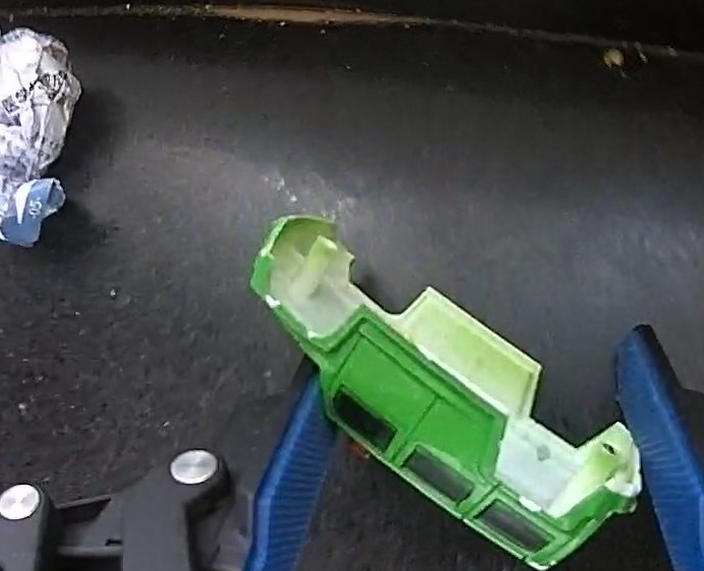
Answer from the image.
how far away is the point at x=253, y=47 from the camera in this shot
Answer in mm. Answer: Roughly 178 mm.
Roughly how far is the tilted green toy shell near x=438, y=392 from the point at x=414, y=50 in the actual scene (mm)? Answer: Roughly 100 mm.
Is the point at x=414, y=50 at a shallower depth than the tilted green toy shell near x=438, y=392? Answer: Nope.
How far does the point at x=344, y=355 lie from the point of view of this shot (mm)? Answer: Roughly 106 mm.
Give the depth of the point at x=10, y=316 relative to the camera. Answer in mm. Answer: Roughly 183 mm.
